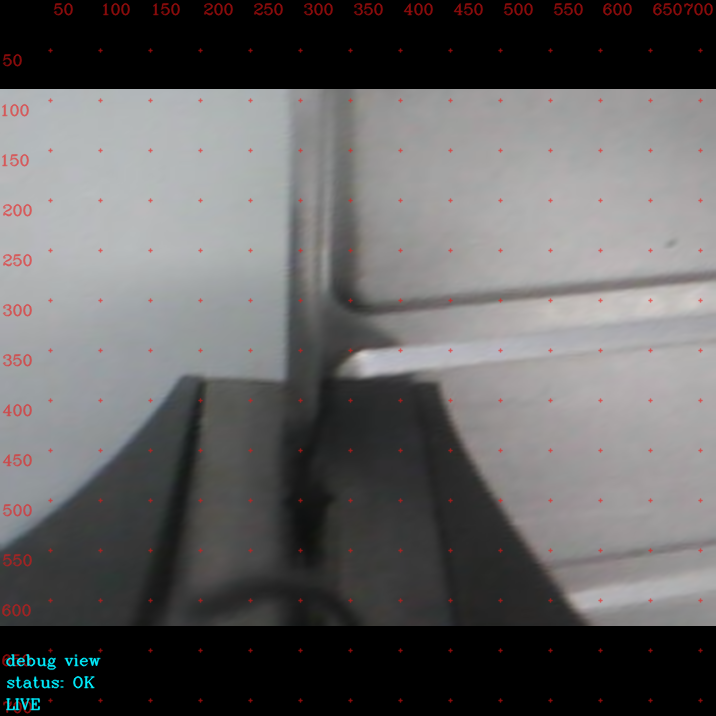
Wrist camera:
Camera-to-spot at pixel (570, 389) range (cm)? Roughly 14.9 centimetres.
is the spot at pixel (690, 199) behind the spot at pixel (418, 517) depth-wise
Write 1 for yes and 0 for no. 1
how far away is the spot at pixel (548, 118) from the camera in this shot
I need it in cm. Roughly 12.4 centimetres.
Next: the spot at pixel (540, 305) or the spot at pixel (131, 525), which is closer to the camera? The spot at pixel (131, 525).
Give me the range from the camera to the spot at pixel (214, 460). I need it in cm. Roughly 10.7 centimetres.
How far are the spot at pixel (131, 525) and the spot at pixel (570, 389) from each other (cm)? Roughly 7.9 centimetres.
